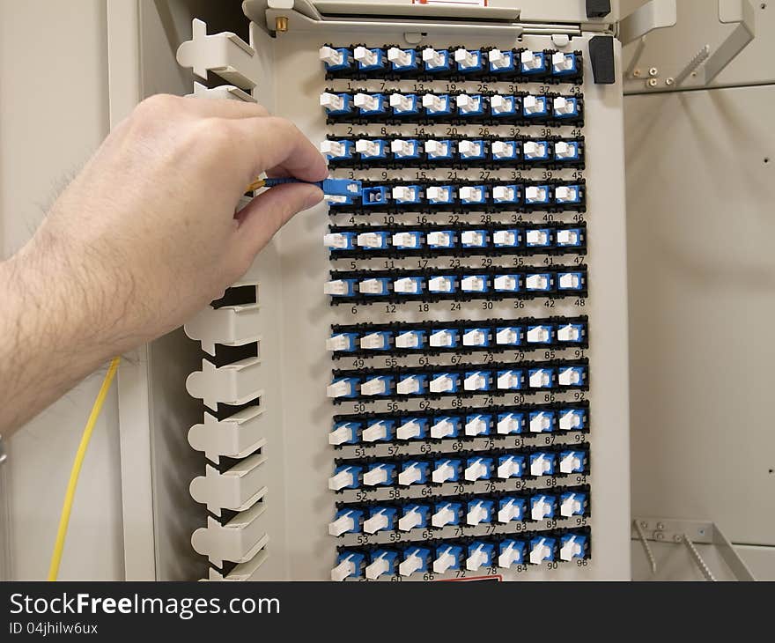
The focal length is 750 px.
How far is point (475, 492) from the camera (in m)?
0.418
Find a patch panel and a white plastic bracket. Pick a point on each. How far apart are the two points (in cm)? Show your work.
Patch panel: at (475, 207), depth ≈ 41.0 cm
White plastic bracket: at (220, 56), depth ≈ 35.0 cm
Difference across the image ≈ 14.0 cm
Depth difference = 41.0 - 35.0 = 6.0 cm
Straight-line distance = sqrt(difference across the image^2 + depth difference^2) = sqrt(14.0^2 + 6.0^2) = 15.2 cm
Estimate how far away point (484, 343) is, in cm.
40.5
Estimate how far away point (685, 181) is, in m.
0.535
